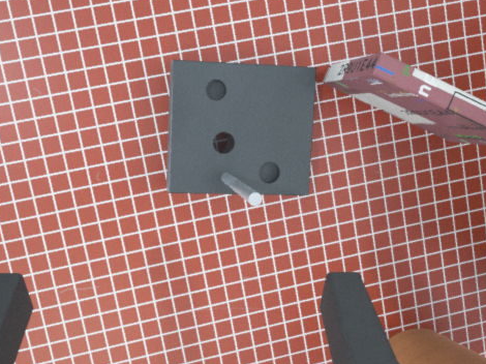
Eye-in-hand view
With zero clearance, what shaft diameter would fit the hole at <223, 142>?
Approximately 1 cm.

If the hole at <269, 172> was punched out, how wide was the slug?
Approximately 1 cm.

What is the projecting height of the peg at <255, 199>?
Approximately 6 cm.

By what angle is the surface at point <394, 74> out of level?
Approximately 1 degree.

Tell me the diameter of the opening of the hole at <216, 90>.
Approximately 1 cm.

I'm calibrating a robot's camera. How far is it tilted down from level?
Approximately 75 degrees.

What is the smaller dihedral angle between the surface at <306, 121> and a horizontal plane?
Approximately 1 degree.

